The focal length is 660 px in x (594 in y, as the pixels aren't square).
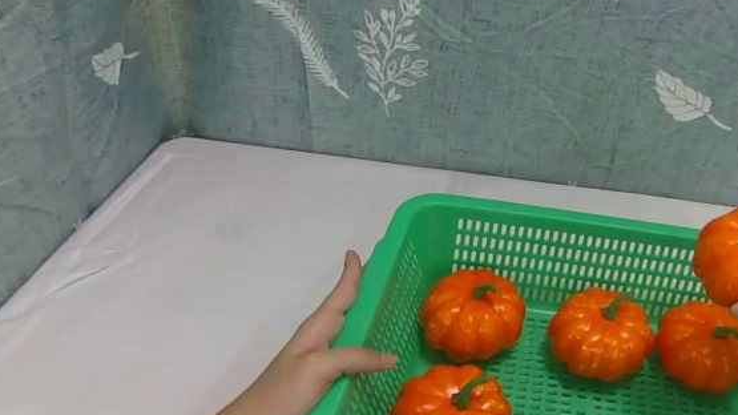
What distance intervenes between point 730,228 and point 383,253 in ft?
0.835

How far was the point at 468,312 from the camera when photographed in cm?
52.0

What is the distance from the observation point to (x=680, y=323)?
0.508m

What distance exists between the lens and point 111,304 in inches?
24.24

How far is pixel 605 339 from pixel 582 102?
0.899 ft

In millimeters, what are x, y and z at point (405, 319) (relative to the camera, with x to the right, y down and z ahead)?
(30, 97, 539)

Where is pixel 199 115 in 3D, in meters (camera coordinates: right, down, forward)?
(-0.177, -0.113, 0.776)

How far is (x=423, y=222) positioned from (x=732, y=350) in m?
0.269

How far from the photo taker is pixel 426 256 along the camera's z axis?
22.00 inches

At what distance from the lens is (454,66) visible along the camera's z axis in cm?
63.7

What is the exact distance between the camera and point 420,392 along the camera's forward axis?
476 millimetres

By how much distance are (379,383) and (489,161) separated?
12.61 inches

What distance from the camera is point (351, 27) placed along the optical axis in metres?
0.642

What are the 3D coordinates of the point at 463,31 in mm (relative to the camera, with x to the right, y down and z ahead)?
(84, -182, 603)

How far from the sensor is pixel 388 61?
2.154 ft

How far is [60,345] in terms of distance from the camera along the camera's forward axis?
1.916 ft
